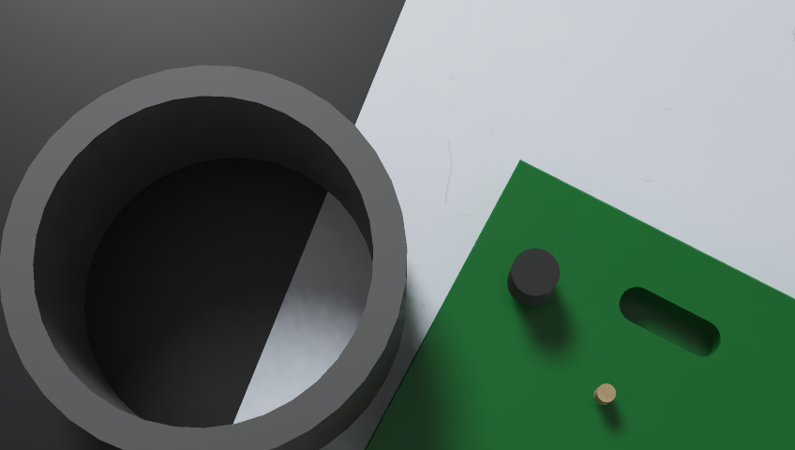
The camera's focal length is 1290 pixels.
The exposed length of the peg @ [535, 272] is 0.013 meters.
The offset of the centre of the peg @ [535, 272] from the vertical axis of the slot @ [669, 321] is 0.035 meters.
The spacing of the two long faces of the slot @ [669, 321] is 0.009 meters.
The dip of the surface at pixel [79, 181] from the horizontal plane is 90°.
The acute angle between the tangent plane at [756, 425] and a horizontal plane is 0°.
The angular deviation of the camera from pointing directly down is 14°.
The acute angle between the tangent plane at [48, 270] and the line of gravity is 0°.
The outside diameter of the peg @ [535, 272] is 0.012 meters.
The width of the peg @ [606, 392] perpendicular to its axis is 0.004 meters.
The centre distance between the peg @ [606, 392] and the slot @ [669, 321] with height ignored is 0.025 meters.
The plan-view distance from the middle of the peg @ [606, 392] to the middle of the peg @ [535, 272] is 0.033 meters.
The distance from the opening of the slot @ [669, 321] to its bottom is 0.009 meters.
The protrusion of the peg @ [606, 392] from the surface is 0.006 meters.
